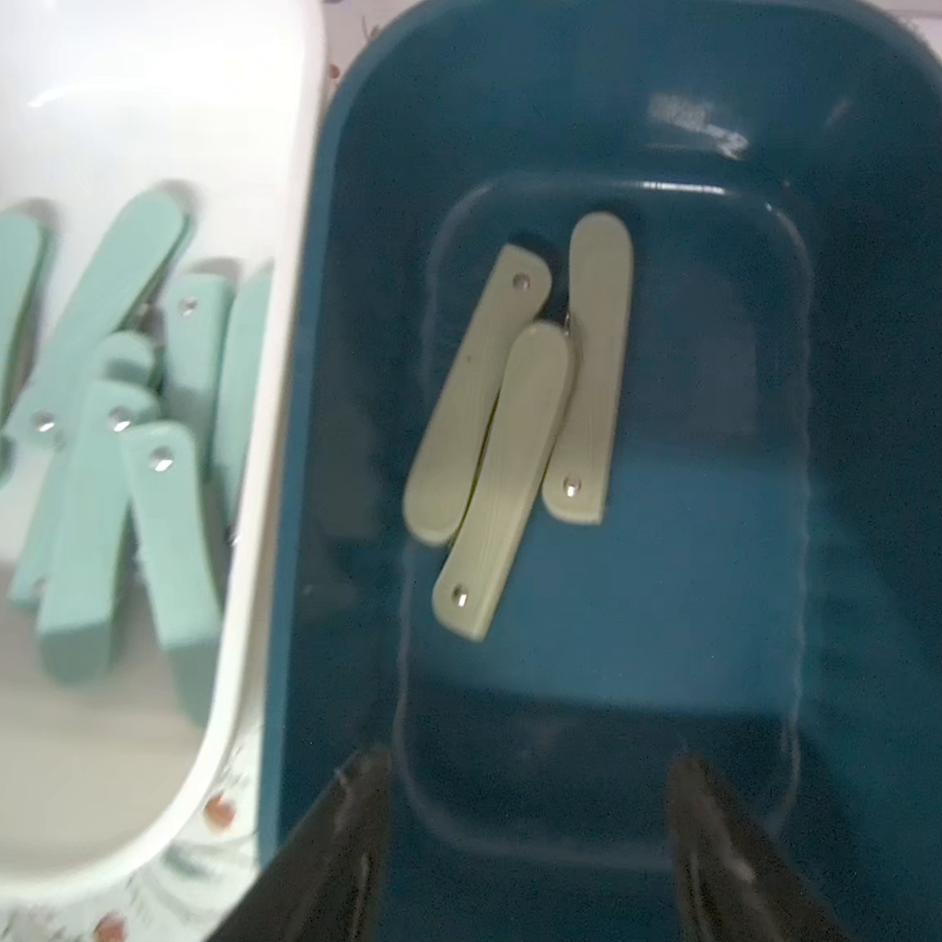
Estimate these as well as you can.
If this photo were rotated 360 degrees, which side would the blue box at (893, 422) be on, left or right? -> right
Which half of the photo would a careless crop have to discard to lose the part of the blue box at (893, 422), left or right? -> right
